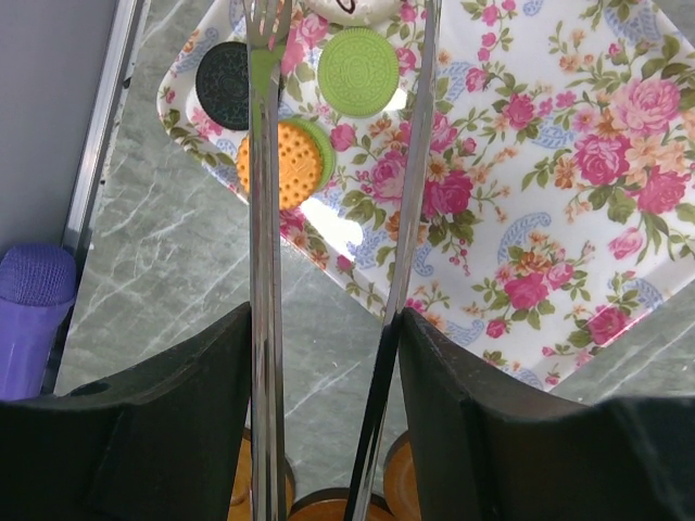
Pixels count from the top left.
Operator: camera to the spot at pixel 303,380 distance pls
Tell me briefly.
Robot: Roughly 30.3 cm from the viewpoint.
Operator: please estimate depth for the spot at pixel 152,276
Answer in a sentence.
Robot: The spot at pixel 152,276 sits about 28.8 cm away.
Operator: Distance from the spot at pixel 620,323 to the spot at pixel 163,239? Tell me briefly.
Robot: About 29.2 cm, straight-line.
